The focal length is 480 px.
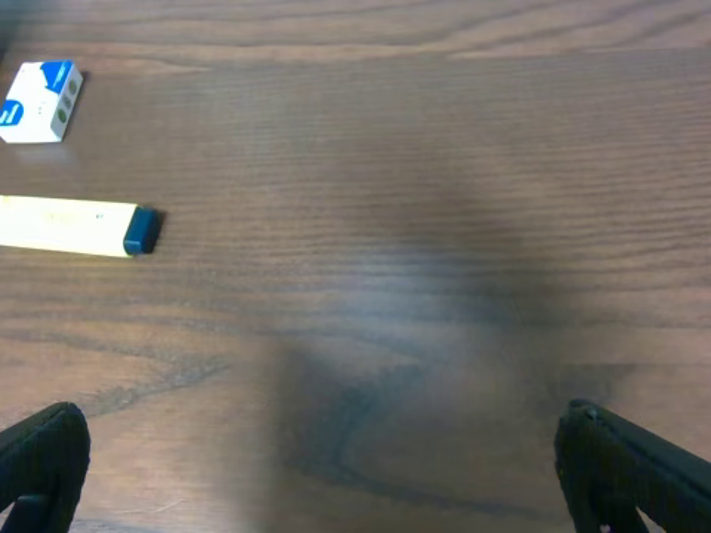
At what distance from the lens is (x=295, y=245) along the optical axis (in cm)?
21.9

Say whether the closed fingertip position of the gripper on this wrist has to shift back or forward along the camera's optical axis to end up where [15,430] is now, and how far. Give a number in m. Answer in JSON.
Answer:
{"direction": "back", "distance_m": 0.020}

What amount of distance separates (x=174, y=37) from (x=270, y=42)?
63mm

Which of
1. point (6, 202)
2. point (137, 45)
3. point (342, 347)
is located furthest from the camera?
point (137, 45)

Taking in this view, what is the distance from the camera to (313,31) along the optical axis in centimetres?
29.3

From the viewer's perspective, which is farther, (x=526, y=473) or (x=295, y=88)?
(x=295, y=88)

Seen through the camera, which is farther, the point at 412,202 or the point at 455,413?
the point at 412,202

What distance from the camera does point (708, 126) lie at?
0.249m

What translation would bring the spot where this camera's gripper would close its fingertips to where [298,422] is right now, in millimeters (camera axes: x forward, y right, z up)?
(86, -14, -25)

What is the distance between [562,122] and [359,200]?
0.375 feet

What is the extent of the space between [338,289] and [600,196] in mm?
129

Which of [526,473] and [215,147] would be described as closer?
[526,473]

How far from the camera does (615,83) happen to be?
266 millimetres

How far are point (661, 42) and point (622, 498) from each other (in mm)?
288

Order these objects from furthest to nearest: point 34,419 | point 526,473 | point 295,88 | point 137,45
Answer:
1. point 137,45
2. point 295,88
3. point 526,473
4. point 34,419

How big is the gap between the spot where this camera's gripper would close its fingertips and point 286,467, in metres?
0.089

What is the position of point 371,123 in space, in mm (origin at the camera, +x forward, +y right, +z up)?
(254, 8, 75)

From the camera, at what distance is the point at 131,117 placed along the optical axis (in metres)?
0.260

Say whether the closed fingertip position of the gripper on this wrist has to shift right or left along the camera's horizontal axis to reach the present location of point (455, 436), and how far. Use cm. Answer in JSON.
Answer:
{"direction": "right", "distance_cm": 4.4}

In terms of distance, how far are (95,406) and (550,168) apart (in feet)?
0.752

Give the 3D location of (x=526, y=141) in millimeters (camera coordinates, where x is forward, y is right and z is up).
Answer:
(247, 85, 63)

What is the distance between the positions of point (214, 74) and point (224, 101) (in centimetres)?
2.5

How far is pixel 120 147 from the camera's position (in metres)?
0.250

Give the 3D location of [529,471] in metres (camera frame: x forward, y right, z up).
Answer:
(0.173, 0.061, -0.072)

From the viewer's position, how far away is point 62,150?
24.9 cm

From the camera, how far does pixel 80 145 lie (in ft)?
0.824

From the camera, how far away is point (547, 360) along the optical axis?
0.631ft
